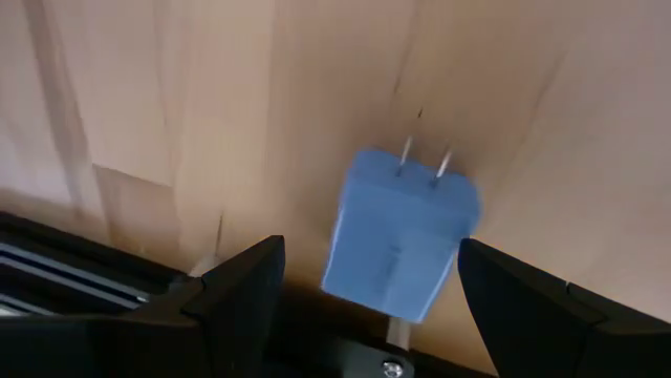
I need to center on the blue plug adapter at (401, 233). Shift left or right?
right
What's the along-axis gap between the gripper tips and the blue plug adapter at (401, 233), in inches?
0.2
